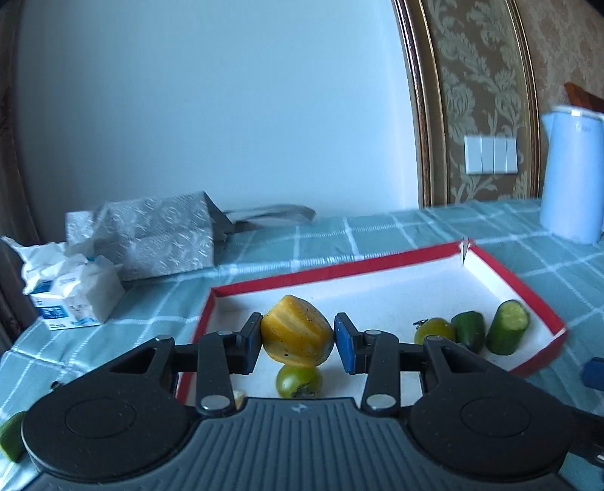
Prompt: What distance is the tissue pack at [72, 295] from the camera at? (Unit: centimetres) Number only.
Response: 28.3

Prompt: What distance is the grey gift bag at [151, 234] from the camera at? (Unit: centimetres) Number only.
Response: 40.5

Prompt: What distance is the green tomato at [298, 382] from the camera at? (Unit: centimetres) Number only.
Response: 17.6

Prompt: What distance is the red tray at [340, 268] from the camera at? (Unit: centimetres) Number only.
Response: 31.4

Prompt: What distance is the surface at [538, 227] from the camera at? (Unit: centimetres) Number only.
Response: 37.7

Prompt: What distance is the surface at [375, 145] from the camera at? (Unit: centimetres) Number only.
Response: 62.8

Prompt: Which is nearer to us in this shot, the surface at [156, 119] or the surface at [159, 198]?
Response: surface at [159, 198]

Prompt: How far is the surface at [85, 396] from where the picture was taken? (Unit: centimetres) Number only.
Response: 5.0

